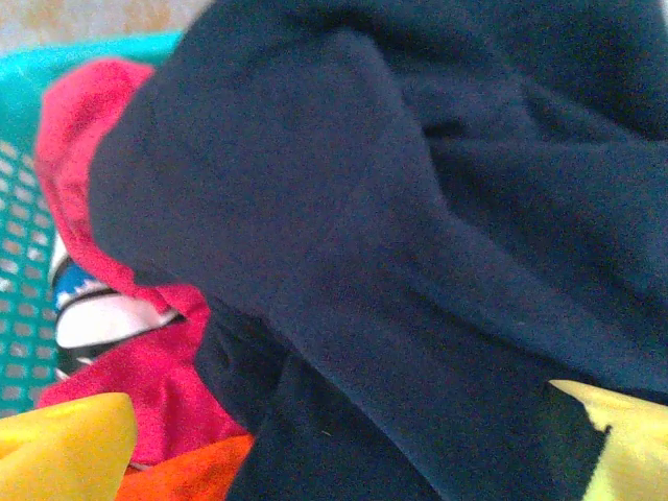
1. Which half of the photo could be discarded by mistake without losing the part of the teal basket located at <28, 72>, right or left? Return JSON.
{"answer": "right"}
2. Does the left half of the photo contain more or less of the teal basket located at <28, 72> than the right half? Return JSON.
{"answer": "more"}
